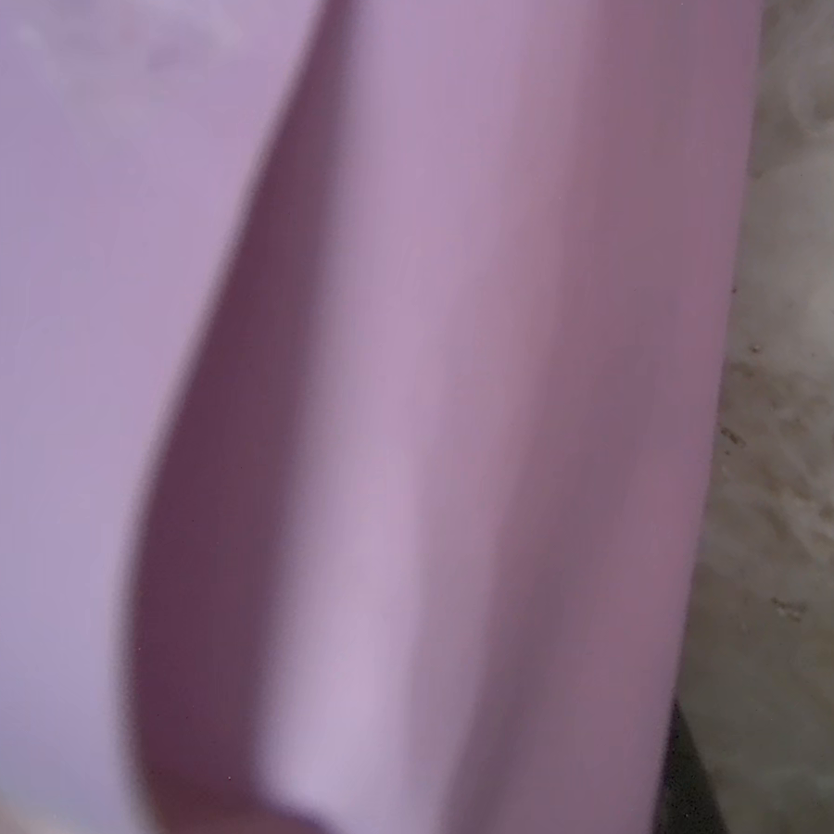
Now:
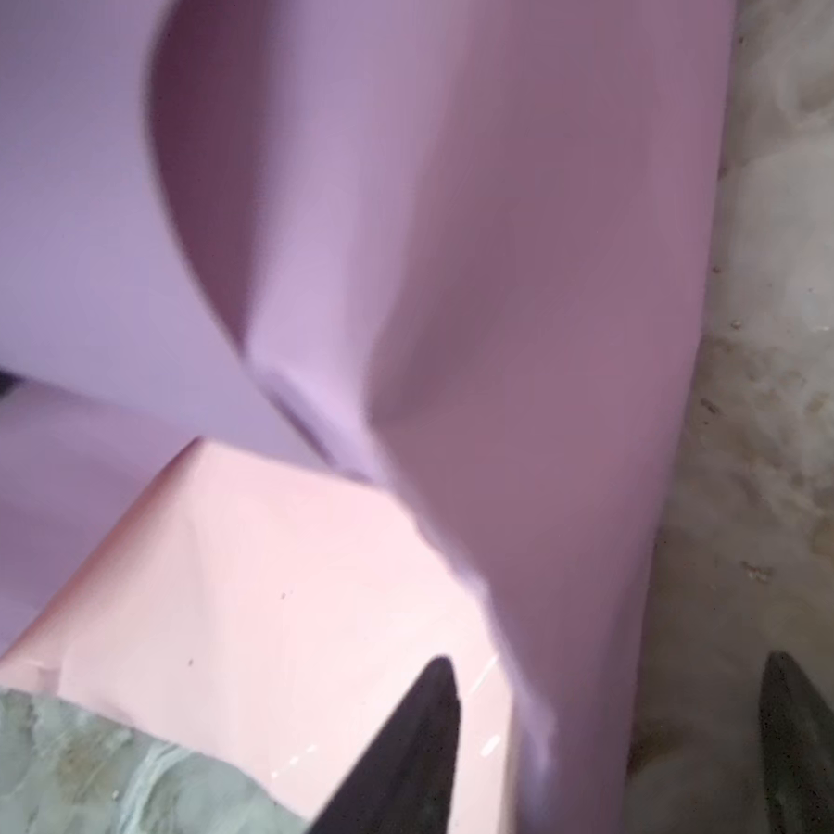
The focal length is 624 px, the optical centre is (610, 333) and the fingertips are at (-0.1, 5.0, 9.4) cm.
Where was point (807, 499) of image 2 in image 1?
out of view
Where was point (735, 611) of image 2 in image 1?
[767, 650]
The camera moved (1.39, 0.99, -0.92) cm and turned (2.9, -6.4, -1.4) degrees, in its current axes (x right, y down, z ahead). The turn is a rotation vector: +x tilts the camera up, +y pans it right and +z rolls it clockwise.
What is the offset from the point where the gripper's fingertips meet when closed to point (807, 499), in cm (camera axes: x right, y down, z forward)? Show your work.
In image 1: out of view, so can't triangulate
Depth ≈ 10.2 cm
Right of the camera ≈ 3.2 cm
Down from the camera ≈ 2.5 cm
From the fingertips = (right, down, depth) − fingertips = (3.2, 2.5, 10.2) − (-0.1, 5.0, 9.4) = (3.3, -2.5, 0.8) cm
Would closing now pinch that exact spot? no
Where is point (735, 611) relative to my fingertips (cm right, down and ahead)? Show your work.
In image 1: (767, 650)
Lens distortion: small
With the camera's turn undone = (767, 650) rotated by (-2.9, 6.4, 1.4) degrees = (840, 708)
Disparity in x = 840 − 735 = 105 px
Pixels from centre = 840 − 610 = 230 px
Depth = (focal length × move right − pixels from centre × move ahead) ÷ disparity = (624 × 1.39 − 230 × (-0.92)) ÷ 105 = (867.36 − (-211.6)) ÷ 105 = 1078.96 ÷ 105 = 10.3 cm
Right of the camera ≈ 2.1 cm
Down from the camera ≈ 4.3 cm
From the fingertips = (right, down, depth) − fingertips = (2.1, 4.3, 10.3) − (-0.1, 5.0, 9.4) = (2.2, -0.7, 0.9) cm
Would closing now pinch that exact spot? maybe
